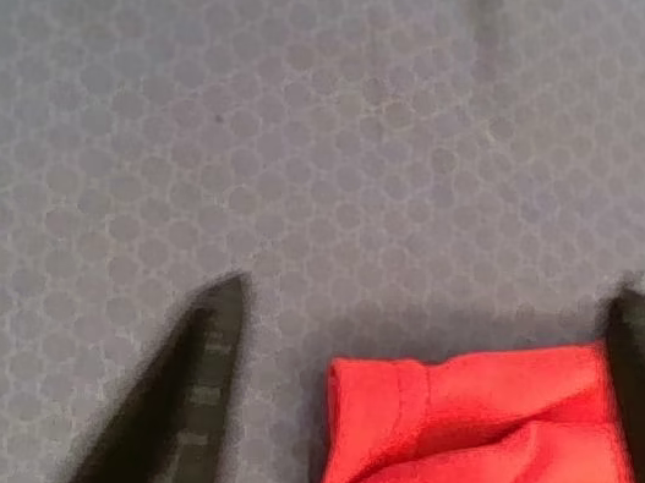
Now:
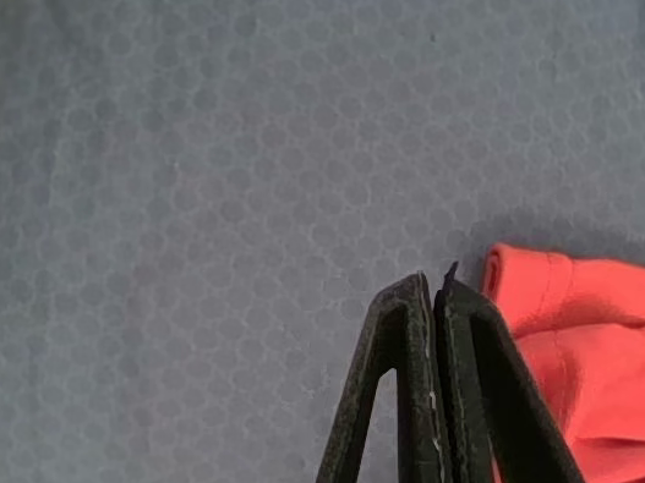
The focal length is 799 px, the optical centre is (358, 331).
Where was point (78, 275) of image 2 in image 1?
out of view
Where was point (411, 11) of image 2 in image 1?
[186, 88]
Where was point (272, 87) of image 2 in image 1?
[16, 219]
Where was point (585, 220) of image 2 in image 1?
[441, 304]
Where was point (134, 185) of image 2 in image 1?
out of view
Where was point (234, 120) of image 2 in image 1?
out of view
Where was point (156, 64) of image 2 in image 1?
out of view
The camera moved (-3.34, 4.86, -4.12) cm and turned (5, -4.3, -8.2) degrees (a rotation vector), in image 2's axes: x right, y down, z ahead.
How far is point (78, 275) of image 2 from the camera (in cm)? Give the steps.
Same point in image 1: out of view, so can't triangulate
Estimated depth ≈ 21.7 cm
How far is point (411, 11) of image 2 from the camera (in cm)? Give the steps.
Same point in image 1: (186, 88)
Lens distortion: small
With the camera's turn undone = (186, 88) rotated by (-5, 4.3, 8.2) degrees = (281, 148)
Parallax in y = 148 − 11 = 137 px
Pixels from centre = 148 − 331 = -183 px
Depth = (focal length × move down − pixels from centre × move ahead) ÷ parallax = (799 × 4.86 − (-183) × (-4.12)) ÷ 137 = (3883.14 − 753.96) ÷ 137 = 3129.18 ÷ 137 = 22.8 cm
